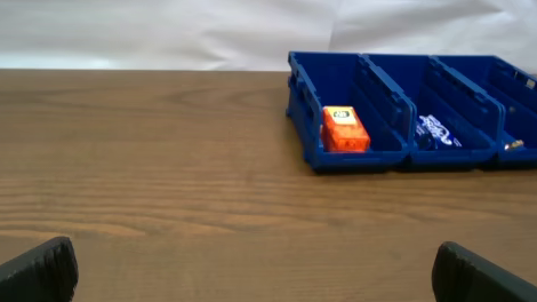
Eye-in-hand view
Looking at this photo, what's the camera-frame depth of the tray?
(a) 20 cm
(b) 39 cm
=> (b) 39 cm
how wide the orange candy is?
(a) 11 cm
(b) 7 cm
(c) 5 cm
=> (c) 5 cm
